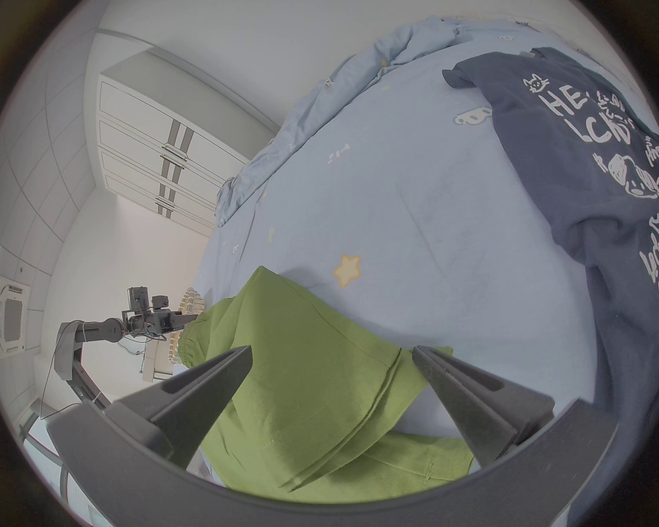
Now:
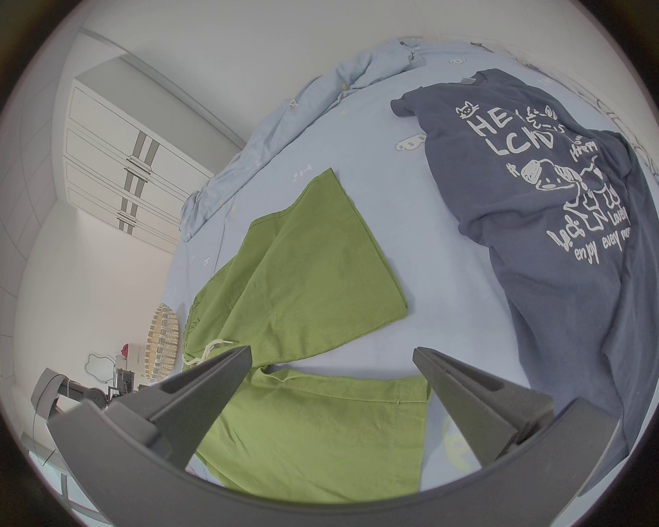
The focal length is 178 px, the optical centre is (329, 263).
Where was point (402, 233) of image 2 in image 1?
[473, 233]
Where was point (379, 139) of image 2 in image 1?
[432, 112]
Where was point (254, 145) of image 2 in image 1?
[287, 128]
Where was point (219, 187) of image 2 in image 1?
[252, 173]
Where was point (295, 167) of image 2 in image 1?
[331, 147]
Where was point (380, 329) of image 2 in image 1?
hidden
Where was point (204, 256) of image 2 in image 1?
[233, 243]
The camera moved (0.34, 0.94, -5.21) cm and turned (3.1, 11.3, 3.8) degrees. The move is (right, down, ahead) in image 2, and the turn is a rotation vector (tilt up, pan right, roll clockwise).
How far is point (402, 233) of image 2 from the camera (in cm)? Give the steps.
Match in image 1: (473, 233)
Lens distortion: too large to triangulate
Estimated depth ≈ 18.0 cm
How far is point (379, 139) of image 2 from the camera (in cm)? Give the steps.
Match in image 1: (432, 112)
Lens distortion: too large to triangulate
Estimated depth ≈ 26.2 cm
